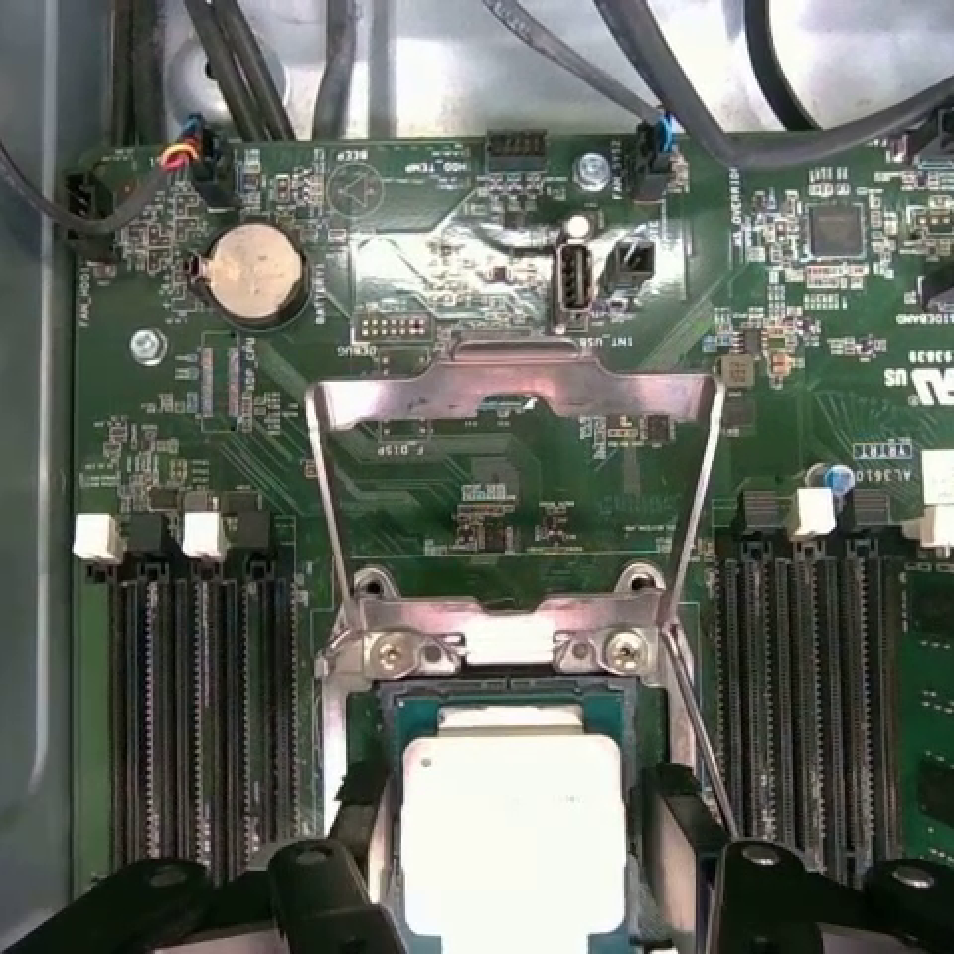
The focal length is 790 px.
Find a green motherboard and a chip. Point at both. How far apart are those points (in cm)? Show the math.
Green motherboard: at (891, 309), depth ≈ 16.6 cm
Chip: at (837, 237), depth ≈ 16.6 cm
Offset in the image plane ≈ 1.9 cm
Depth offset = 16.6 - 16.6 = 0.0 cm
Total distance = √(offset in the image plane² + depth offset²) = √(1.9² + 0.0²) = 1.9 cm
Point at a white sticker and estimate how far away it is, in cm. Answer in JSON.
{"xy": [953, 472], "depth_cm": 16.4}
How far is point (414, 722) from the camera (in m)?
0.155
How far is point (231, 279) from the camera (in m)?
0.160
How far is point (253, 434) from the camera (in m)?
0.165
